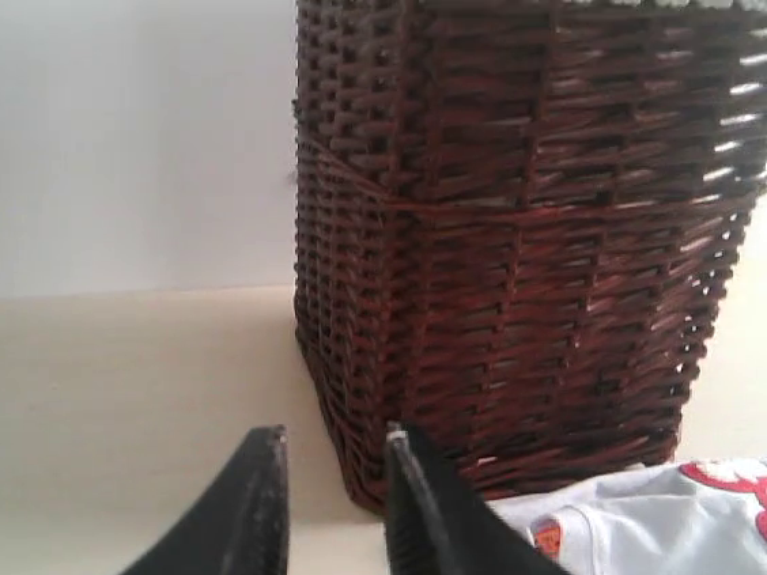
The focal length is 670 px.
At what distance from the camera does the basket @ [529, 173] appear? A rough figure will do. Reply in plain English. About 32 centimetres.
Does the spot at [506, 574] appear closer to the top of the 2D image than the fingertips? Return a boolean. False.
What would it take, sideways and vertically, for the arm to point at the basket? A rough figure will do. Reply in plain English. Shift it 9 centimetres right and 1 centimetre up.
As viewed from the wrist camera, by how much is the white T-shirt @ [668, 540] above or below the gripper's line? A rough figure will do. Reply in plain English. 18 centimetres down in the wrist view.
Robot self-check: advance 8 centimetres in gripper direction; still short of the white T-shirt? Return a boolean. true
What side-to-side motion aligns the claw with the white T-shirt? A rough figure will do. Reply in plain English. Probably 18 centimetres right.
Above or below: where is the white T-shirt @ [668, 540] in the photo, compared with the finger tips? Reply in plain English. The white T-shirt @ [668, 540] appears below the finger tips in the photo.
